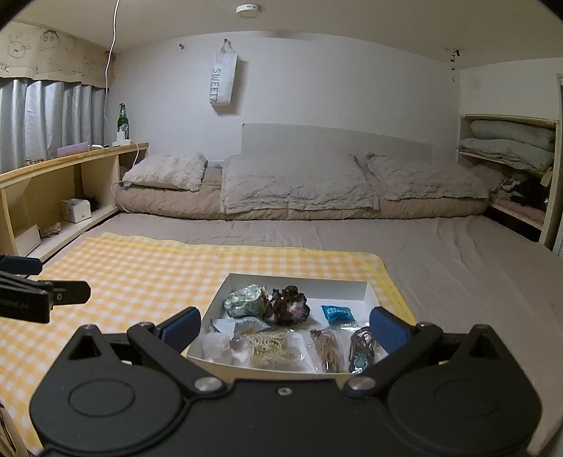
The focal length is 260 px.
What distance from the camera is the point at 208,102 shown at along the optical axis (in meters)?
1.232

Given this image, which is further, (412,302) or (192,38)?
(192,38)

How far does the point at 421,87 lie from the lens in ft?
4.092

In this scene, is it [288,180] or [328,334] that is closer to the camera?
[328,334]

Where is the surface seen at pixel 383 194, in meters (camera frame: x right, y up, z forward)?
(0.441, 0.230, 1.151)

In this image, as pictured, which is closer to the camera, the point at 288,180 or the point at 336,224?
the point at 336,224

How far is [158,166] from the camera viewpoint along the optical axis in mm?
1056

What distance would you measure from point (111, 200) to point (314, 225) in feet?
3.157

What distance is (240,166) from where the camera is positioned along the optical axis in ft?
3.908

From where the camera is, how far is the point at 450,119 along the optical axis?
1.331m

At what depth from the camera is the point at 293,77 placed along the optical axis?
1211 millimetres

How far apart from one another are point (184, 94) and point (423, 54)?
4.721ft

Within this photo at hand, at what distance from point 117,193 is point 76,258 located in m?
0.513

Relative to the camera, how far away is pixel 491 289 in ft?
1.891

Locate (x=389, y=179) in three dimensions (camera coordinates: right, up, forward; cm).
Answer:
(49.5, 31.7, 119.0)

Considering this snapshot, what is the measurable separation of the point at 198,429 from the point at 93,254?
2.828 feet

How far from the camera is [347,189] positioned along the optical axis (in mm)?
1124

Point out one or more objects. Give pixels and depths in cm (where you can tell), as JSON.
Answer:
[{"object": "white box", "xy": [369, 294], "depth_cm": 53.4}, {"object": "bed", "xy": [457, 253], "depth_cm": 79.7}, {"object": "dark purple scrunchie", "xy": [289, 305], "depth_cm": 48.2}, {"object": "clear bag", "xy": [271, 348]}]
